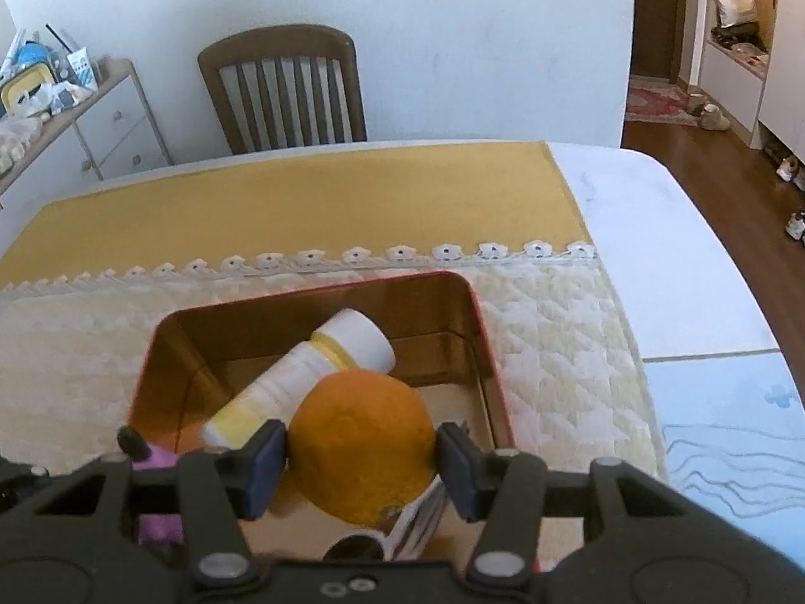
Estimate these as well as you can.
Set the gripper width for the orange: how wide is it? 4.5 centimetres
In this picture, how far from the camera is the orange? 12.7 centimetres
Depth of the white bottle at column 347, row 342 from the viewer? 23.9 centimetres
what depth is the cream quilted cloth at 33.4 centimetres
